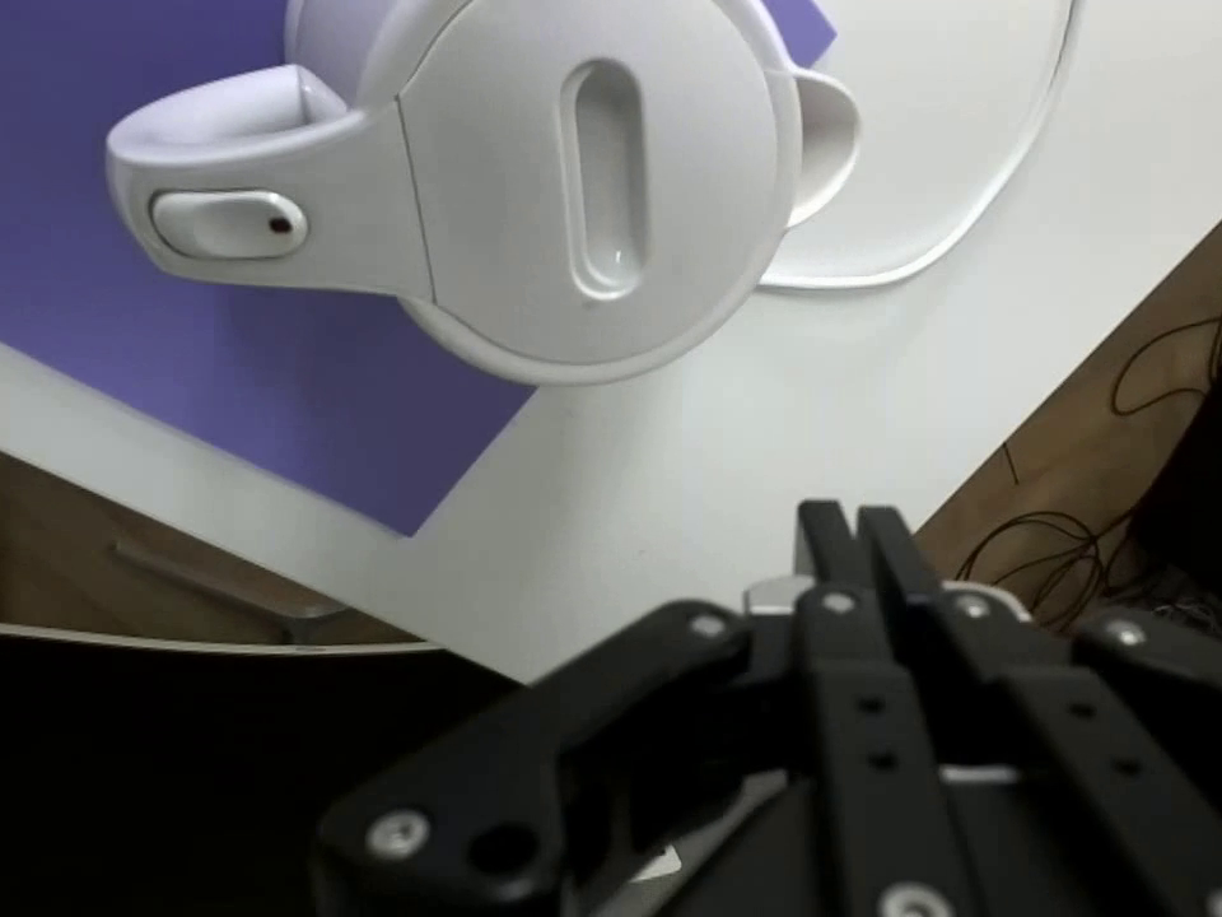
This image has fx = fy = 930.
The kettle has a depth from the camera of 0.249 metres.
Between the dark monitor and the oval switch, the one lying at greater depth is the dark monitor.
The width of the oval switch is 0.017 metres.
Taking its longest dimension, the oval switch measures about 0.039 metres.
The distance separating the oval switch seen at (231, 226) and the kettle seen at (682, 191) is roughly 0.112 metres.
